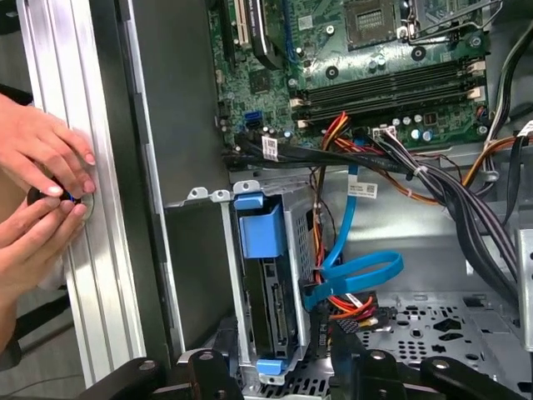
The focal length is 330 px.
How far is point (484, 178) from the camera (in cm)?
25.7
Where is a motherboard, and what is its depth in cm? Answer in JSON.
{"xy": [298, 62], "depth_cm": 31.9}
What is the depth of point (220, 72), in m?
0.340
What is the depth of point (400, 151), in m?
0.246
